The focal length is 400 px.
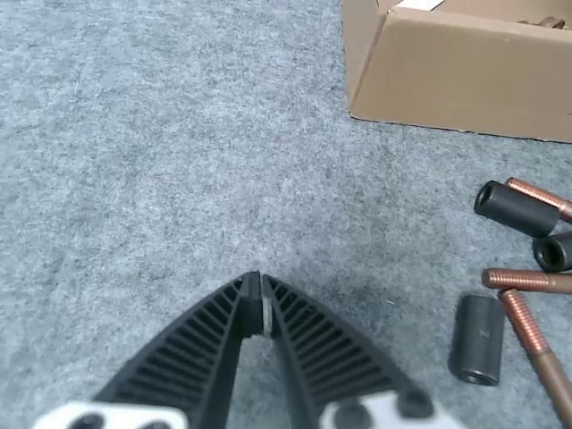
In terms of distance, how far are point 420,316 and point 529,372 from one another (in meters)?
0.052

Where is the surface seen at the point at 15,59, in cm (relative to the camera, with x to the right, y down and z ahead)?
(-15.0, -8.6, 22.4)

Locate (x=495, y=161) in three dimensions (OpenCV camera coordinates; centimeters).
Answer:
(12.0, -3.0, 23.0)

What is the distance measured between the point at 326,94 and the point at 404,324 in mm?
137

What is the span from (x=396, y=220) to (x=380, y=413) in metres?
0.138

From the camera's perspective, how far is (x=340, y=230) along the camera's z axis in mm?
198

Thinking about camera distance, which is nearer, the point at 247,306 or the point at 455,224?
the point at 247,306

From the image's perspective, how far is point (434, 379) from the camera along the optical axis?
17.2 centimetres

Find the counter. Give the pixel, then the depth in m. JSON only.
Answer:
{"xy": [135, 134], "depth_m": 0.208}

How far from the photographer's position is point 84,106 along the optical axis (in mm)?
213

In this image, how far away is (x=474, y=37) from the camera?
0.578 feet

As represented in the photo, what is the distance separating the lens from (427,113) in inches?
8.72

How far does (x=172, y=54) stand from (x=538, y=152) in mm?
222

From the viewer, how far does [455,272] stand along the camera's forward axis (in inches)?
7.68

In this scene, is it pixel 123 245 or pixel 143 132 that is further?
pixel 143 132

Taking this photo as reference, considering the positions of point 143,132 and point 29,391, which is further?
point 143,132

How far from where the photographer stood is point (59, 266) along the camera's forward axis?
0.174 m

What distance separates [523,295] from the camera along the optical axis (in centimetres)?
19.4
